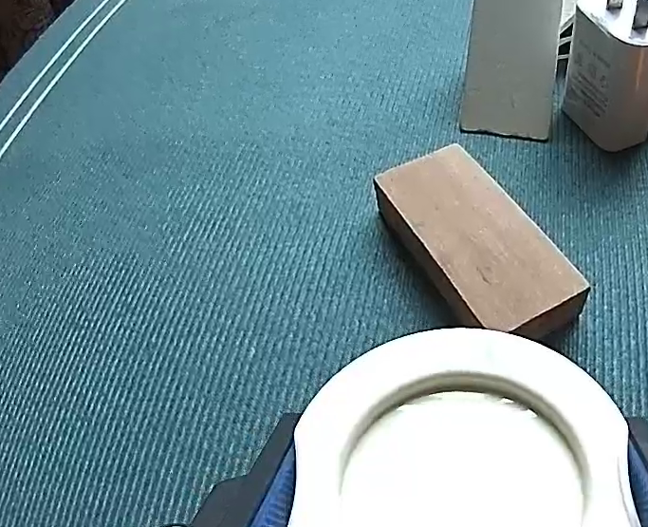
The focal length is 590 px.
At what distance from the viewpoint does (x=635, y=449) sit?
91mm

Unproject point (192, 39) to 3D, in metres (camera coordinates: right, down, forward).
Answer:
(-0.065, -0.102, 0.253)

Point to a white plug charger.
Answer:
[616, 66]

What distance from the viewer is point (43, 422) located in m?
0.15

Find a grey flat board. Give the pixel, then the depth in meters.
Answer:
(512, 51), 0.174 meters

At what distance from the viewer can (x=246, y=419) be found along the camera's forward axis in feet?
0.45

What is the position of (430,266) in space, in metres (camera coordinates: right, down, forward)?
(0.026, 0.001, 0.143)

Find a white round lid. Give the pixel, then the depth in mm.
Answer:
[459, 512], 96 mm

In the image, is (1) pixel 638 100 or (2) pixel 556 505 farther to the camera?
(1) pixel 638 100

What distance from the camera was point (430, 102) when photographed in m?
0.20

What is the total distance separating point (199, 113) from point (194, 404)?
0.12 meters

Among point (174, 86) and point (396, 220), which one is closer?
point (396, 220)

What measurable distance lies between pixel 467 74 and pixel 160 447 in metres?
0.14

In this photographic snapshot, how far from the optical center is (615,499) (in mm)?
88

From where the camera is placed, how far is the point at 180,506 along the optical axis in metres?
0.13

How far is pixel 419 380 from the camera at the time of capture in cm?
11.1

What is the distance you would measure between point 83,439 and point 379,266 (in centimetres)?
9.4

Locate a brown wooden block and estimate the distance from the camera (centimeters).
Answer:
[479, 241], 13.9 centimeters

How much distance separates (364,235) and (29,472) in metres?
0.12

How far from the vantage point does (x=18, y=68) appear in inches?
10.81
